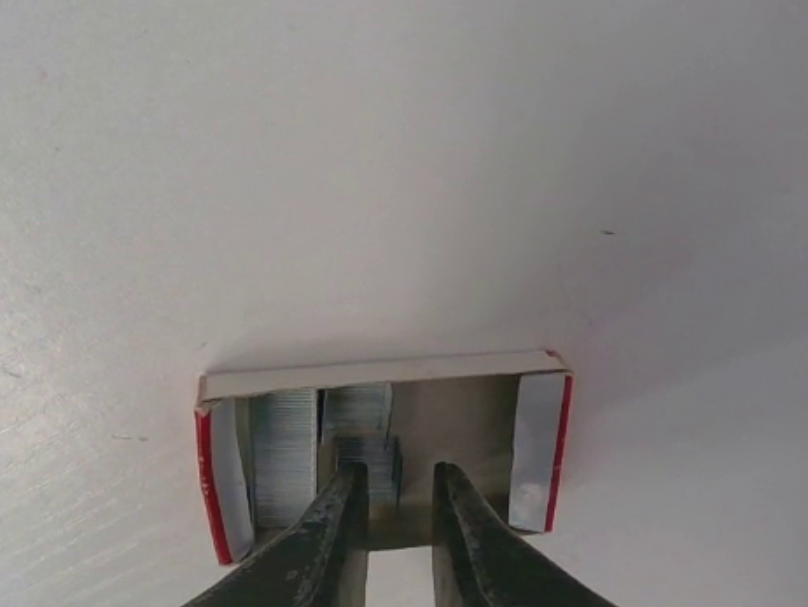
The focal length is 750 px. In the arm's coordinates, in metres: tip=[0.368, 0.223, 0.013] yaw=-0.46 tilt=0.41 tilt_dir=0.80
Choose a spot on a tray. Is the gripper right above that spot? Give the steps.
Tray: pixel (539, 450)
Going straight down, the gripper lands at: (398, 476)
Gap right in the image ≈ 0.026 m
Gap up in the image ≈ 0.008 m
Image right, in the arm's axes = (cos(yaw), sin(yaw)) = (cos(-0.46), sin(-0.46)) = (0.896, -0.444)
Image up, in the arm's axes = (-sin(yaw), cos(yaw)) = (0.444, 0.896)
Move = gap right × image right + gap up × image up = 0.026 × (0.896, -0.444) + 0.008 × (0.444, 0.896) = (0.027, -0.004) m
Goal = tip + move = (0.368, 0.223) + (0.027, -0.004) = (0.395, 0.219) m
Length of the move = √(0.027² + (-0.004)²) = 0.027 m
Lined up (within 0.02 m)? 0.027 ≥ 0.02, so no
